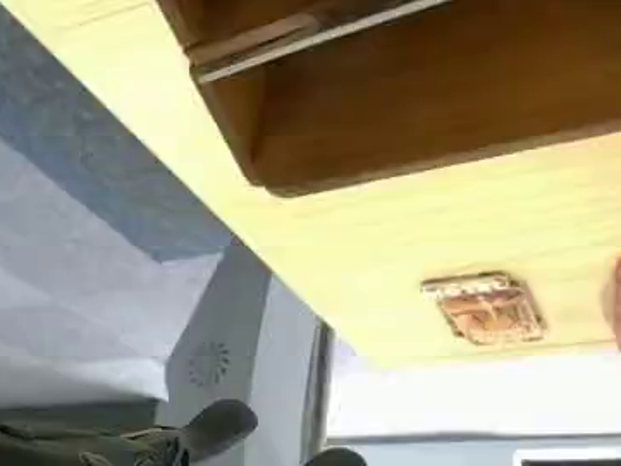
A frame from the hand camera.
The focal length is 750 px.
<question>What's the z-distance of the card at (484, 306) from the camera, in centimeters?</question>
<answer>48.9 cm</answer>
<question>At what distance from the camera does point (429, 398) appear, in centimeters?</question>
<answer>269.2 cm</answer>
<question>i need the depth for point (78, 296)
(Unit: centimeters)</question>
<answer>239.6 cm</answer>
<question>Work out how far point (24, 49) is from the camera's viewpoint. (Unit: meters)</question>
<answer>1.439 m</answer>
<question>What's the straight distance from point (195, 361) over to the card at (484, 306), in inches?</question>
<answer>35.8 in</answer>
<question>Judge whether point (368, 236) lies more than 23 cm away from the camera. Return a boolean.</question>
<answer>true</answer>
